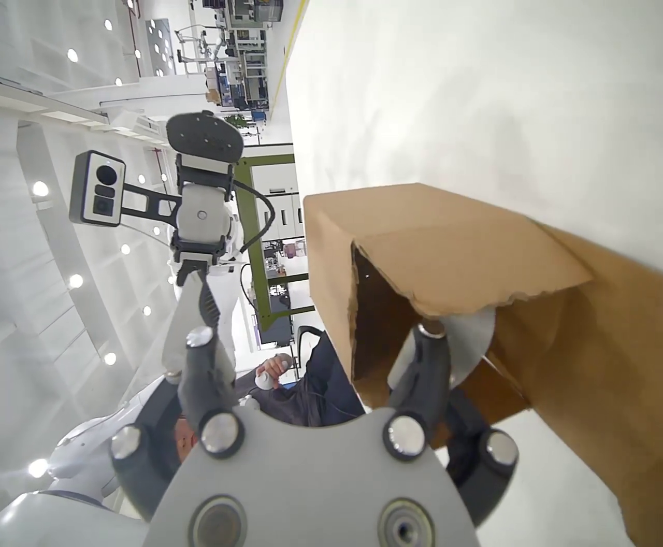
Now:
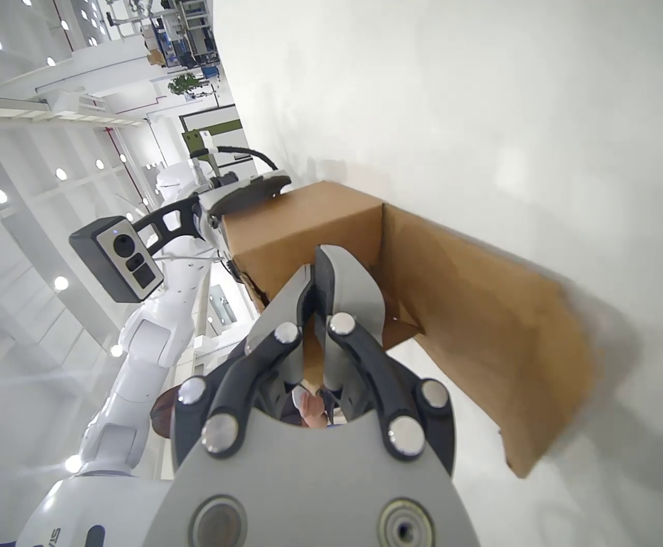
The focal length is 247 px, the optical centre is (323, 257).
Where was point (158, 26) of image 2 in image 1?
[221, 70]
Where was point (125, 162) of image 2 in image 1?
[165, 181]
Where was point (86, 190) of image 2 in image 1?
hidden
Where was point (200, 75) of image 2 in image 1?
[249, 118]
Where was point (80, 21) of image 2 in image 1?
[151, 53]
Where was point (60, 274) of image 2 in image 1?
[77, 272]
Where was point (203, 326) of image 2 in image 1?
hidden
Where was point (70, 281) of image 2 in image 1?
[85, 280]
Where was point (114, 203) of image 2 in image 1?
hidden
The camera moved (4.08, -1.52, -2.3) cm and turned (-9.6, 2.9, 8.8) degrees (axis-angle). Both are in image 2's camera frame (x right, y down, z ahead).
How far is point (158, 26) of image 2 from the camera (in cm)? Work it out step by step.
In image 1: (221, 70)
Lens distortion: too large to triangulate
Depth by eye ≈ 350.1 cm
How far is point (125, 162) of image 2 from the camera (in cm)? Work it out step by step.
In image 1: (165, 181)
Lens distortion: too large to triangulate
Depth by eye ≈ 579.1 cm
